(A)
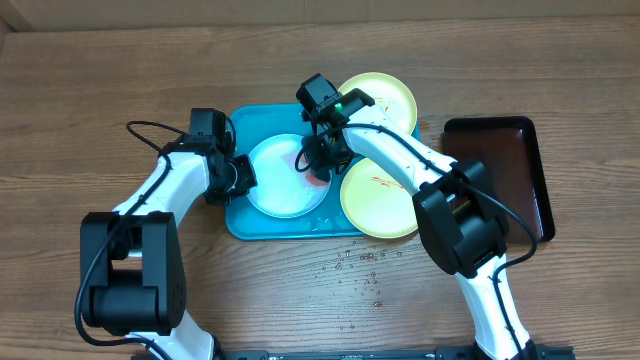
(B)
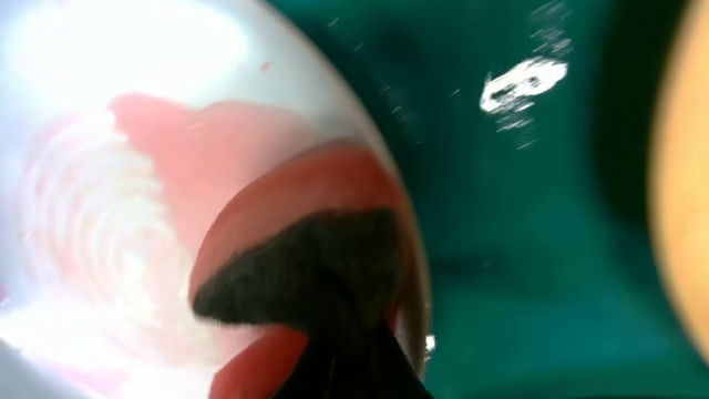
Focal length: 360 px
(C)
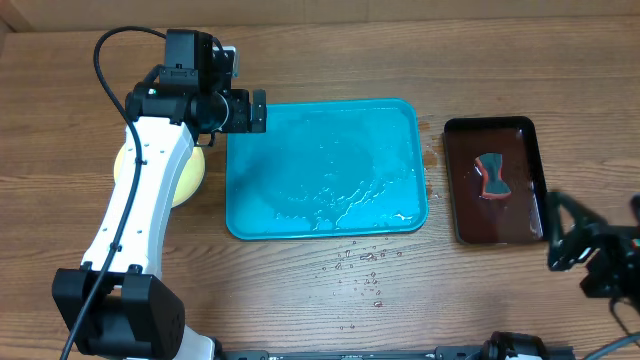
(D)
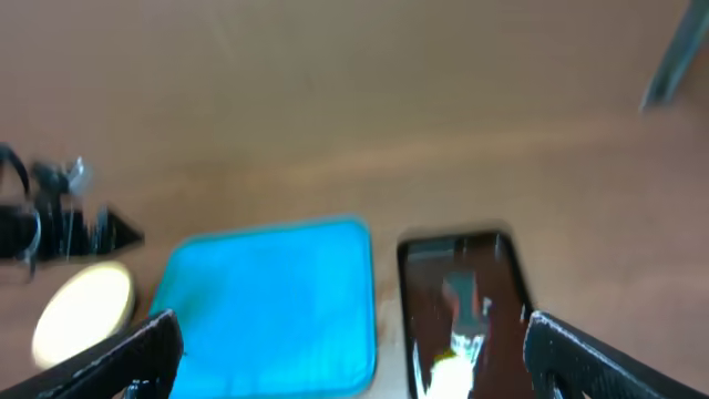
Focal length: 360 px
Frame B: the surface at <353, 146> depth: 0.10 m.
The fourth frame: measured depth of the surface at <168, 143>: 0.87 m.
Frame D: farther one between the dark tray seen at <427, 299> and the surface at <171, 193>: The surface at <171, 193>.
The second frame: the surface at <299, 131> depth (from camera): 0.10 m.
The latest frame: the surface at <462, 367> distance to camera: 0.49 m.
